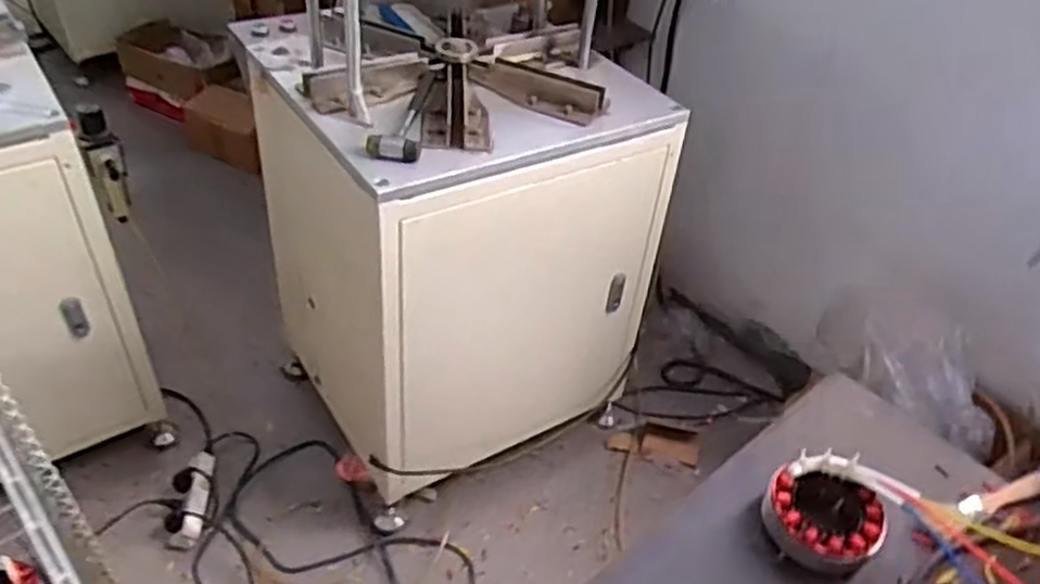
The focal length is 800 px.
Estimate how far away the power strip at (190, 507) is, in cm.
149.6
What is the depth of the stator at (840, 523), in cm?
63.3
